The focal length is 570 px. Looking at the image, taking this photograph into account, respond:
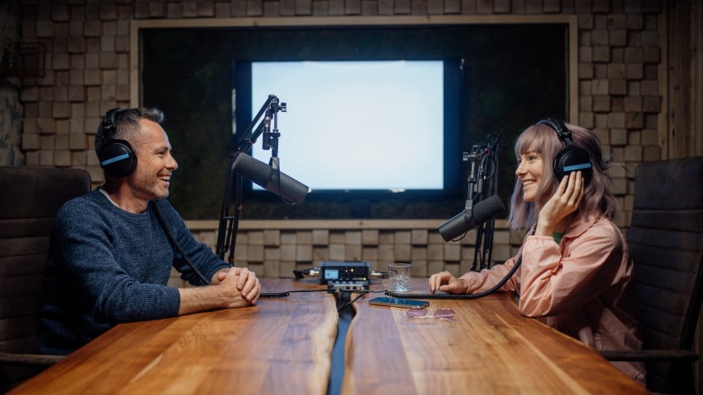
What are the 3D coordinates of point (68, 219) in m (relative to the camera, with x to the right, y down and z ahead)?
(-0.81, 0.06, 1.63)

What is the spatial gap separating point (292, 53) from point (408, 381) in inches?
107

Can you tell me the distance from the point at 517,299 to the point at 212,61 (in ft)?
7.29

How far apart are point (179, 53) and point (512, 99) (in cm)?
201

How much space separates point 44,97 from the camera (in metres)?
3.38

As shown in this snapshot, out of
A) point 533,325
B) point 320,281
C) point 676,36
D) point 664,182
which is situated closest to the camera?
point 533,325

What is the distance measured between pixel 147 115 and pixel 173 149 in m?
1.46

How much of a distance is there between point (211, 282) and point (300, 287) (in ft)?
1.05

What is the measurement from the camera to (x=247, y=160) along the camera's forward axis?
1.79 metres

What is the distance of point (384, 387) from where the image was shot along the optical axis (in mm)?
940

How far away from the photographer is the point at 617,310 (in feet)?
5.44

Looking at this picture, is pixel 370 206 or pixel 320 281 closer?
pixel 320 281

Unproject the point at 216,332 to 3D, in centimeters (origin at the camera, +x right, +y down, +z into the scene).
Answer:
(-32, 31, 132)

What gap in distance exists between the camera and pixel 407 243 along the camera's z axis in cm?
332

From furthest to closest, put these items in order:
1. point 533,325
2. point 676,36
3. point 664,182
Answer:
point 676,36, point 664,182, point 533,325

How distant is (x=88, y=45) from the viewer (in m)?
3.37

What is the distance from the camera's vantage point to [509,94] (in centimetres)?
334

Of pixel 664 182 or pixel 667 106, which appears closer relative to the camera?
pixel 664 182

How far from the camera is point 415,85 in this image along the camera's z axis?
332 cm

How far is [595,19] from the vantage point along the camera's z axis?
3271 mm

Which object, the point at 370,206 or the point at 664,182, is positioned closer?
the point at 664,182

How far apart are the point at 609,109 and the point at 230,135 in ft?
7.30

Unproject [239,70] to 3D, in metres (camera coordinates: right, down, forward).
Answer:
(-0.66, -0.75, 3.36)
